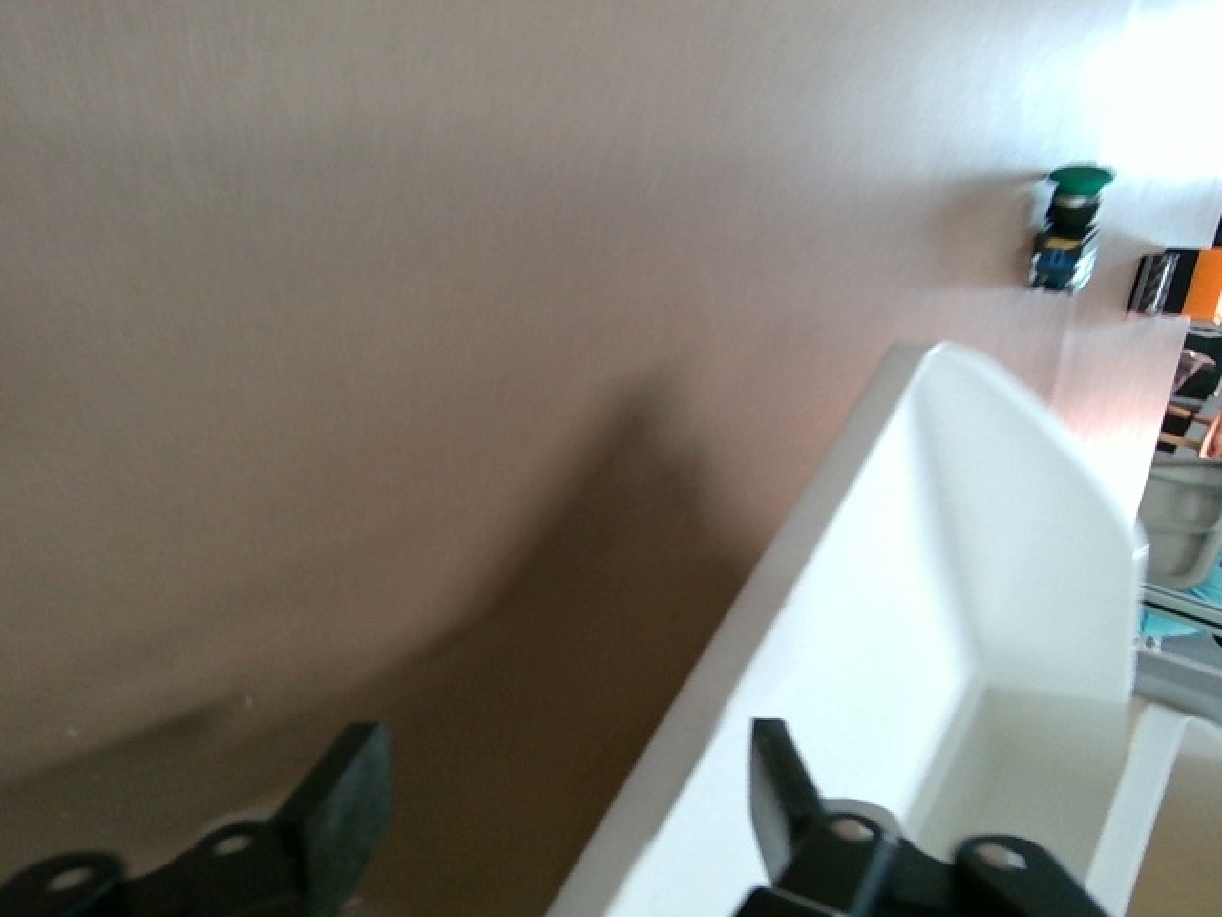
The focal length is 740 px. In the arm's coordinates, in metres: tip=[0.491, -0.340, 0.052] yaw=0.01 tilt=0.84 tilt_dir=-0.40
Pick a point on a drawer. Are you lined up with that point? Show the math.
Drawer: at (917, 574)
Going straight down, the gripper lands at: (570, 746)
Offset right in the picture ≈ 0.156 m
Offset up in the picture ≈ -0.018 m (measured parallel to the ground, though from here the point appears above the landing spot)
Picture right, in the arm's axes = (cos(yaw), sin(yaw)) = (cos(0.01), sin(0.01)) = (1.000, 0.010)
Picture up, in the arm's axes = (-sin(yaw), cos(yaw)) = (-0.010, 1.000)
Move = offset right × picture right + offset up × picture up = 0.156 × (1.000, 0.010) + (-0.018) × (-0.010, 1.000) = (0.156, -0.016) m
New position = tip + move = (0.491, -0.340) + (0.156, -0.016) = (0.647, -0.356) m
Length of the move = √(0.156² + (-0.016)²) = 0.157 m
Lined up (within 0.02 m)? 0.157 ≥ 0.02, so no
